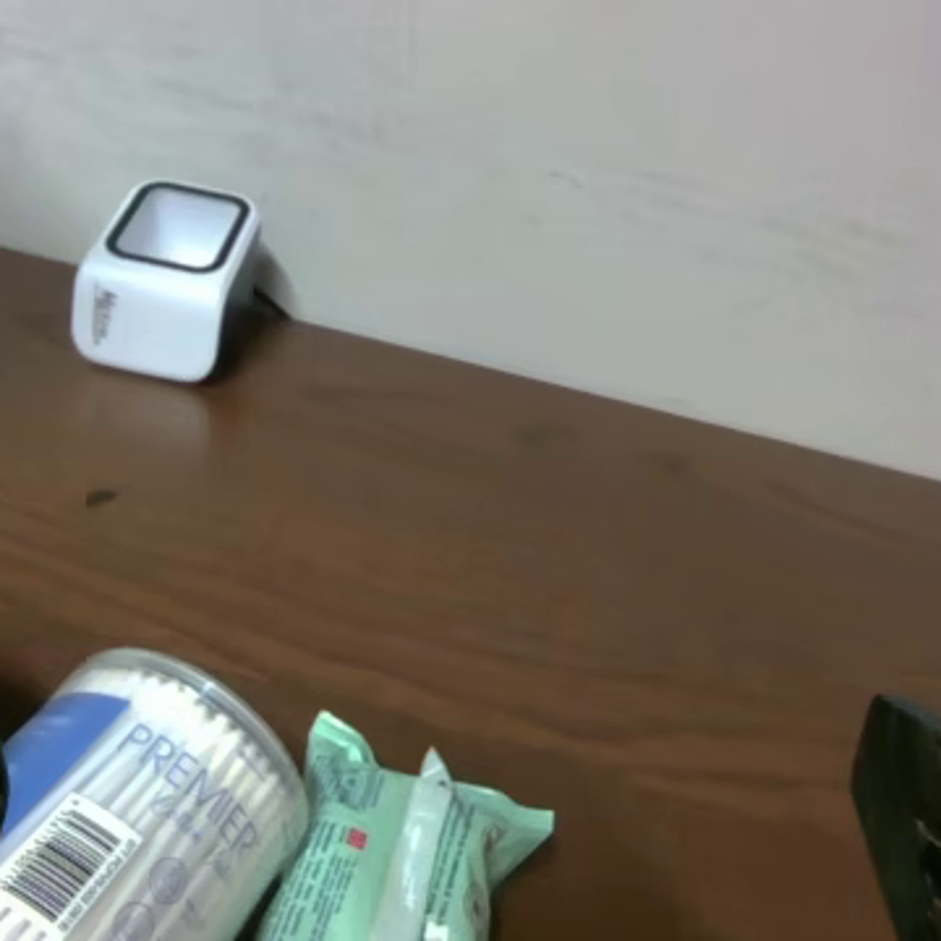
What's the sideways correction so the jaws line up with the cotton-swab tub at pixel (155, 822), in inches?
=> left: 2.3 inches
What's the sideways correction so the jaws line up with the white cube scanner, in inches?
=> left: 5.8 inches
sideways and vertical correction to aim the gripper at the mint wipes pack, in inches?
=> right: 0.0 inches, then down: 4.9 inches
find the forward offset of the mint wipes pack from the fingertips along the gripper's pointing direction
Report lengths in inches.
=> 4.0 inches
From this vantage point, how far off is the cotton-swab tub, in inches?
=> 7.5 inches
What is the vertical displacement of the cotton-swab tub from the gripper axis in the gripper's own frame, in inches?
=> down: 3.2 inches
